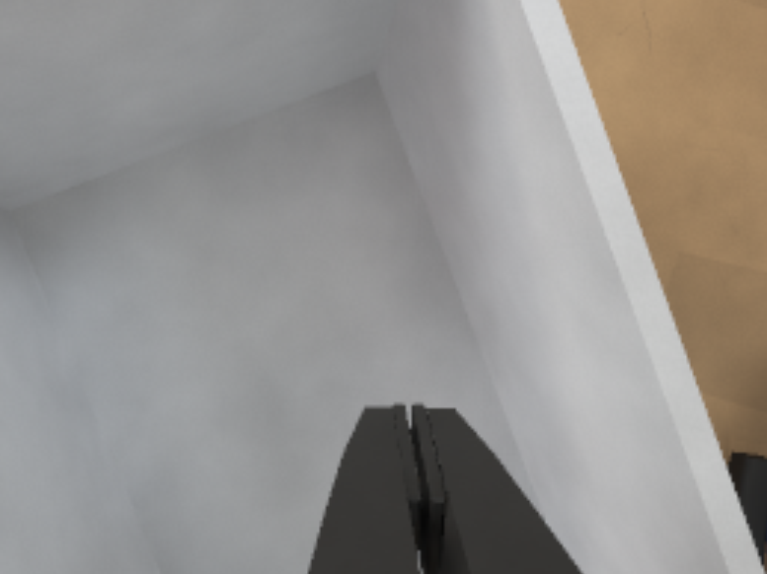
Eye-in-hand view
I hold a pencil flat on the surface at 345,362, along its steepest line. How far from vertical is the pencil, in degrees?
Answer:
90
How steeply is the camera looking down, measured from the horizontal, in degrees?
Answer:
83
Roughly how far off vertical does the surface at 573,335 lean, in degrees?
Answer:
0
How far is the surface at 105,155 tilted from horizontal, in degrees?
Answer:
90
